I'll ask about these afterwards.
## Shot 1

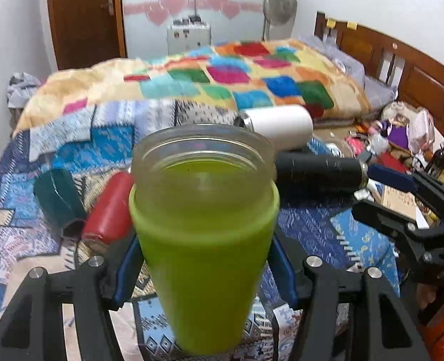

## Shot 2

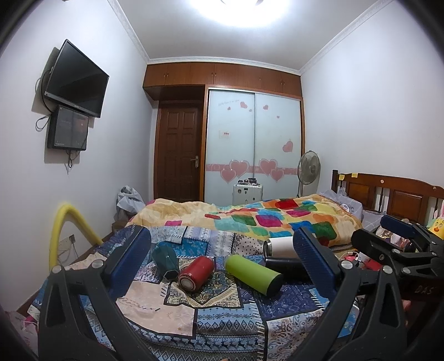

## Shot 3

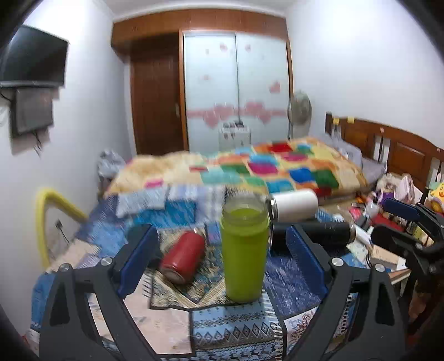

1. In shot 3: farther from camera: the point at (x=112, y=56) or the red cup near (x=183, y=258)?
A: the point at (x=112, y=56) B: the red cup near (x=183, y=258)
A
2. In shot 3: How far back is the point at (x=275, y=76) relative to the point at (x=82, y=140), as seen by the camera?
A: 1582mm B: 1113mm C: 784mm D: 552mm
C
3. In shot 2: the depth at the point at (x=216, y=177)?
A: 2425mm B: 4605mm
A
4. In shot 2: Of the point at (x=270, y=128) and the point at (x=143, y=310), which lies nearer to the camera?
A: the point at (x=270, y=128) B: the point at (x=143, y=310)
B
